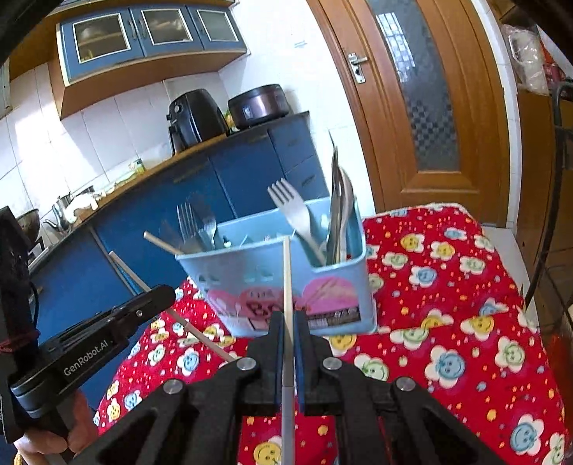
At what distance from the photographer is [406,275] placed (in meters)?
0.288

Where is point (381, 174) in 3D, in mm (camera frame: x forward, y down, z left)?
(1300, -349, -555)

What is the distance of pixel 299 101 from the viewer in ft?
4.241

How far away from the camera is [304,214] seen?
23.5 cm

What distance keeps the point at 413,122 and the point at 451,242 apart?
41.35 inches

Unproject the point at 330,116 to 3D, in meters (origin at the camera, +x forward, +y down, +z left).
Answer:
(1.263, -0.681, -0.254)

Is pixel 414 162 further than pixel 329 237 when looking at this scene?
Yes

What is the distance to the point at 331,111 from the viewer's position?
124.1 centimetres

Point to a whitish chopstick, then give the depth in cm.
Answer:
(288,282), 13.6 cm

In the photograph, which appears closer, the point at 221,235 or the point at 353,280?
the point at 353,280

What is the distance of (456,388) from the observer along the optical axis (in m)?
0.131

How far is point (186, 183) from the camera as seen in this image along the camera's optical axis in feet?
2.369

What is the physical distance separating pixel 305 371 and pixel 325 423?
148 millimetres

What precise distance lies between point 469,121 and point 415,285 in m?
1.164

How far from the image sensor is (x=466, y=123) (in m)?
0.872

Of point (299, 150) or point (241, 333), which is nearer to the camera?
point (241, 333)

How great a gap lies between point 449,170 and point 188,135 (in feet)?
4.393

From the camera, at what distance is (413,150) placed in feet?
3.693
